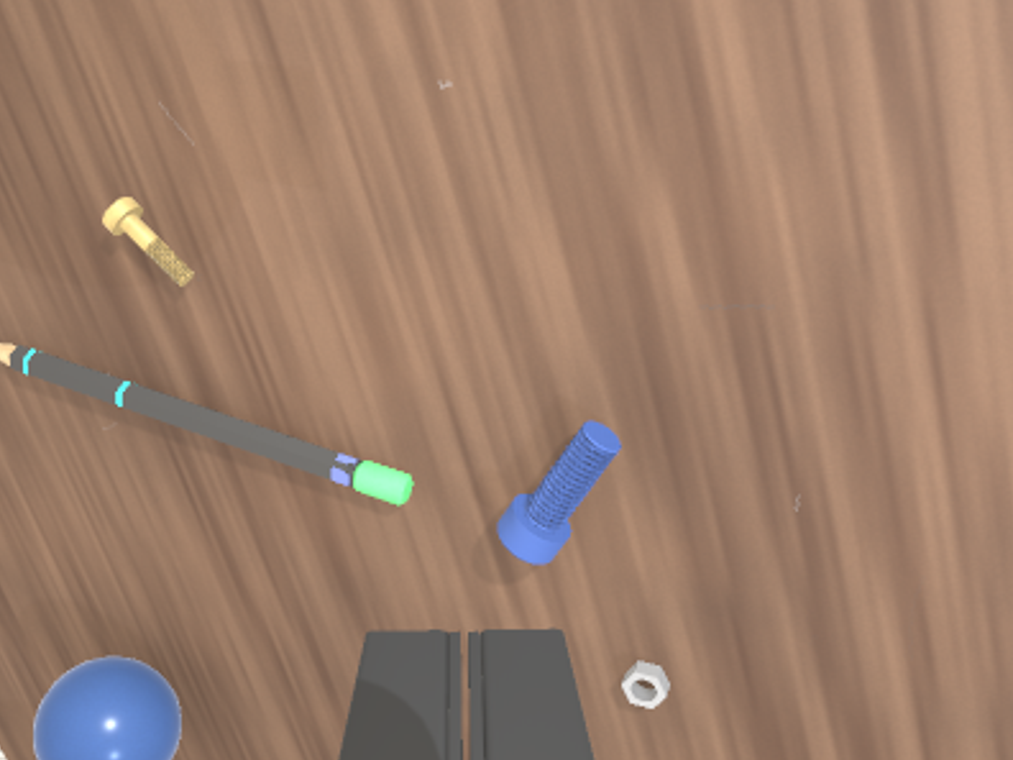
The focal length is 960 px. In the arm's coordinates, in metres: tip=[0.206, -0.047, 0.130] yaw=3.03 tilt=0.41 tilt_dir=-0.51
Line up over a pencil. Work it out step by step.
Pencil: pixel (208, 423)
Where the gripper would land: (666, 356)
Offset right in the image ≈ -0.114 m
Offset up in the image ≈ -0.029 m
Image right, in the arm's axes = (cos(yaw), sin(yaw)) = (cos(3.03), sin(3.03)) = (-0.994, 0.111)
Image up, in the arm's axes = (-sin(yaw), cos(yaw)) = (-0.111, -0.994)
Move = offset right × image right + offset up × image up = -0.114 × (-0.994, 0.111) + (-0.029) × (-0.111, -0.994) = (0.117, 0.016) m
Goal = tip + move = (0.206, -0.047) + (0.117, 0.016) = (0.323, -0.031) m
Distance to move = √(0.117² + 0.016²) = 0.118 m
Lined up before the move (within 0.02 m)? 0.118 ≥ 0.02, so no
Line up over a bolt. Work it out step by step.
Bolt: pixel (551, 505)
Where the gripper would land: (666, 356)
Offset right in the image ≈ -0.021 m
Offset up in the image ≈ -0.034 m
Image right, in the arm's axes = (cos(yaw), sin(yaw)) = (cos(3.03), sin(3.03)) = (-0.994, 0.111)
Image up, in the arm's axes = (-sin(yaw), cos(yaw)) = (-0.111, -0.994)
Move = offset right × image right + offset up × image up = -0.021 × (-0.994, 0.111) + (-0.034) × (-0.111, -0.994) = (0.025, 0.031) m
Goal = tip + move = (0.206, -0.047) + (0.025, 0.031) = (0.231, -0.016) m
Distance to move = √(0.025² + 0.031²) = 0.040 m
Lined up before the move (within 0.02 m)? 0.040 ≥ 0.02, so no
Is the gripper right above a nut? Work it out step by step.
Nut: pixel (640, 692)
Where the gripper would land: (666, 356)
Offset right in the image ≈ 0.001 m
Offset up in the image ≈ -0.086 m
Image right, in the arm's axes = (cos(yaw), sin(yaw)) = (cos(3.03), sin(3.03)) = (-0.994, 0.111)
Image up, in the arm's axes = (-sin(yaw), cos(yaw)) = (-0.111, -0.994)
Move = offset right × image right + offset up × image up = 0.001 × (-0.994, 0.111) + (-0.086) × (-0.111, -0.994) = (0.009, 0.086) m
Goal = tip + move = (0.206, -0.047) + (0.009, 0.086) = (0.215, 0.039) m
Distance to move = √(0.009² + 0.086²) = 0.086 m
Lined up (within 0.02 m)? 0.086 ≥ 0.02, so no
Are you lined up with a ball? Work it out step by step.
Ball: pixel (106, 728)
Where the gripper would land: (666, 356)
Offset right in the image ≈ -0.145 m
Offset up in the image ≈ -0.117 m
Image right, in the arm's axes = (cos(yaw), sin(yaw)) = (cos(3.03), sin(3.03)) = (-0.994, 0.111)
Image up, in the arm's axes = (-sin(yaw), cos(yaw)) = (-0.111, -0.994)
Move = offset right × image right + offset up × image up = -0.145 × (-0.994, 0.111) + (-0.117) × (-0.111, -0.994) = (0.157, 0.100) m
Goal = tip + move = (0.206, -0.047) + (0.157, 0.100) = (0.363, 0.053) m
Distance to move = √(0.157² + 0.100²) = 0.186 m
Lined up (within 0.02 m)? 0.186 ≥ 0.02, so no
